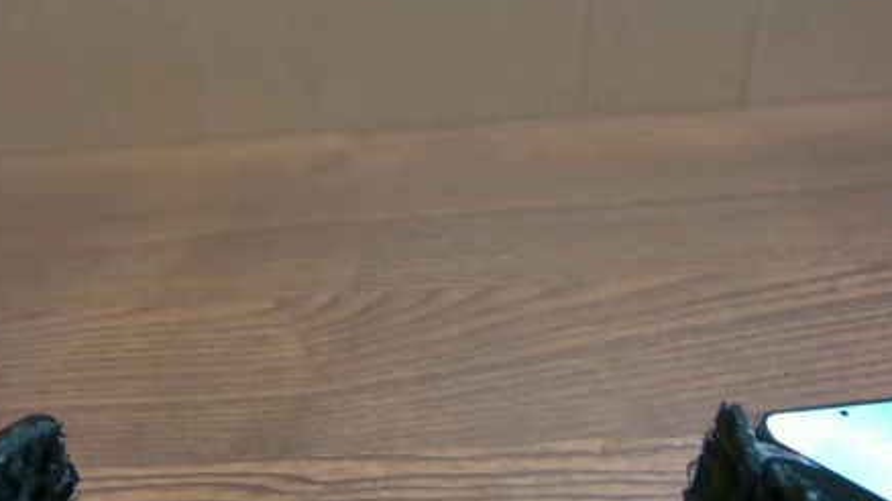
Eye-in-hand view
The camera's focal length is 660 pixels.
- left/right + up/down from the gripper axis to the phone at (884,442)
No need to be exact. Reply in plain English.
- Shift 20 cm to the right and 13 cm down.
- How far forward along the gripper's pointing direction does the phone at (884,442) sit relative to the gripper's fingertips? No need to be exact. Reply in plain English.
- Approximately 13 cm.
